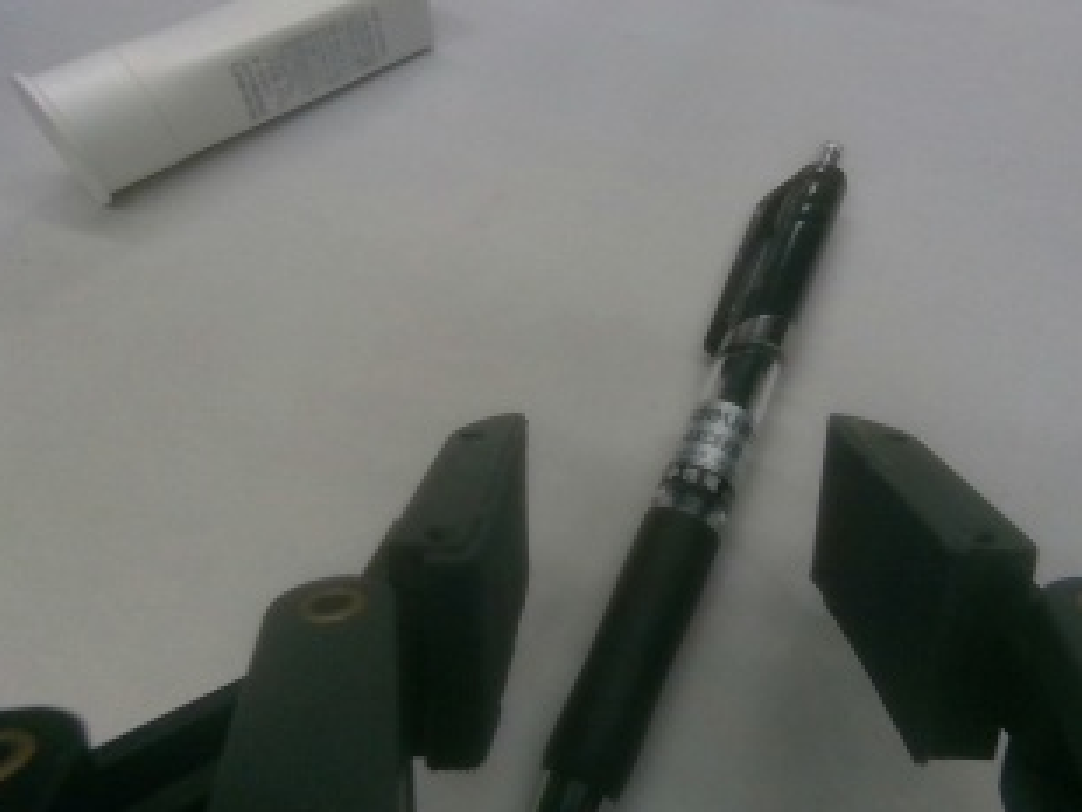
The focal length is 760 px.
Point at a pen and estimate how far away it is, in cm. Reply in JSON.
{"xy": [604, 722], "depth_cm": 9.5}
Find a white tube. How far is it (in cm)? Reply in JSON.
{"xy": [134, 106], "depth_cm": 15.2}
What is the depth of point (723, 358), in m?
0.130
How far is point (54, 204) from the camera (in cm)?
16.3
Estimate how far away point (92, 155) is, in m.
0.149
